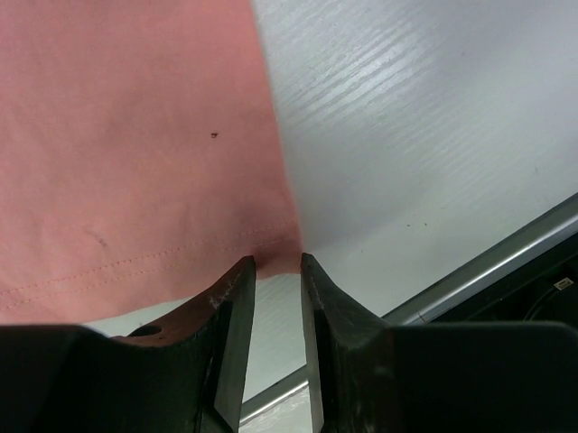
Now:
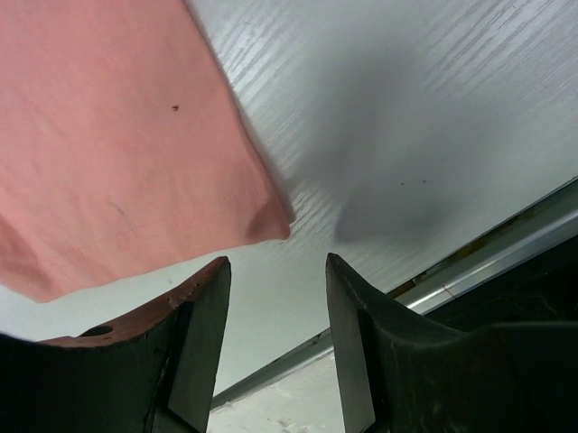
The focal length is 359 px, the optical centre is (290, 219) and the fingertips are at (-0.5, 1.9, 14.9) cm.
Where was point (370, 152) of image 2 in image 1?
[390, 197]
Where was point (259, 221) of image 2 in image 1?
[276, 256]
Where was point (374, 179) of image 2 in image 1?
[387, 220]
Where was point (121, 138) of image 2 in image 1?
[135, 160]
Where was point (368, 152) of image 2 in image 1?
[389, 197]
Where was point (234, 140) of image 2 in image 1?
[273, 173]
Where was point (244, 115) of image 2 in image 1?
[286, 151]
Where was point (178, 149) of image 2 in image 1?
[204, 177]
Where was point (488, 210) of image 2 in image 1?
[464, 250]
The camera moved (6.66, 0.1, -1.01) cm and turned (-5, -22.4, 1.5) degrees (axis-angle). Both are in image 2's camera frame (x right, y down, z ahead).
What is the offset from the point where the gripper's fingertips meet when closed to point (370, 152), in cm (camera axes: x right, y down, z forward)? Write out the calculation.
Match in image 1: (390, 197)
Lens distortion: small
Without the rotation = (390, 197) rotated by (5, 22.4, -1.5) degrees = (571, 151)
Shift in x = 571 − 370 = 201 px
Pixels from centre = 571 − 290 = 281 px
Depth = (focal length × move right − pixels from centre × move ahead) / shift = (359 × 6.66 − 281 × (-1.01)) / 201 = (2390.94 − (-283.81)) / 201 = 2674.75 / 201 = 13.3 cm
Right of the camera = (x − centre x) × depth / focal length = (370 − 290) × 13.3 / 359 = 3.0 cm
Down from the camera = (y − centre y) × depth / focal length = (152 − 219) × 13.3 / 359 = -2.5 cm
From the fingertips = (right, down, depth) − fingertips = (3.0, -2.5, 13.3) − (-0.5, 1.9, 14.9) = (3.5, -4.4, -1.6) cm
Is that point where the fingertips would close? no
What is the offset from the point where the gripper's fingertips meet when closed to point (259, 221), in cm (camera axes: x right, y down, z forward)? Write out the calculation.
Match in image 1: (276, 256)
Lens distortion: small
Without the rotation = (276, 256) rotated by (5, 22.4, -1.5) degrees = (422, 224)
Shift in x = 422 − 259 = 163 px
Pixels from centre = 422 − 290 = 132 px
Depth = (focal length × move right − pixels from centre × move ahead) / shift = (359 × 6.66 − 132 × (-1.01)) / 163 = (2390.94 − (-133.32)) / 163 = 2524.26 / 163 = 15.5 cm
Right of the camera = (x − centre x) × depth / focal length = (259 − 290) × 15.5 / 359 = -1.3 cm
Down from the camera = (y − centre y) × depth / focal length = (221 − 219) × 15.5 / 359 = 0.1 cm
From the fingertips = (right, down, depth) − fingertips = (-1.3, 0.1, 15.5) − (-0.5, 1.9, 14.9) = (-0.8, -1.8, 0.6) cm
Is that point where the fingertips would close? no
